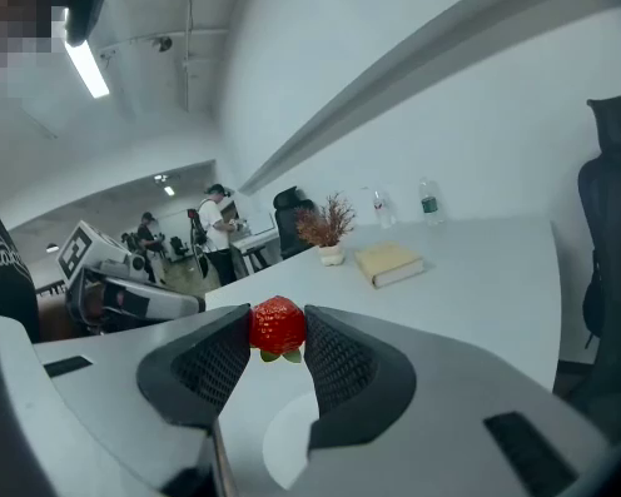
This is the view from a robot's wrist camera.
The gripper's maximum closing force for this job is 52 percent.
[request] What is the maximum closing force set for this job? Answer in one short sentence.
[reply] The maximum closing force is 52 percent.
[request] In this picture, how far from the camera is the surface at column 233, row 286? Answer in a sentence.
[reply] The camera's distance to the surface at column 233, row 286 comes out to 81.9 centimeters.
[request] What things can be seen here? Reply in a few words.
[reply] Gripper, strawberry, book, potted plant, bottles, chairs, table, people.
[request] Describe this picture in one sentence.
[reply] A gripper holds a strawberry above a white table with a book, a potted plant and bottles on it, while people stand in the background of the room.
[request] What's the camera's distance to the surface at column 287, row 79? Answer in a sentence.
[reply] In camera coordinates, the surface at column 287, row 79 has a depth of 91.9 centimeters.
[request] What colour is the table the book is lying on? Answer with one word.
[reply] White
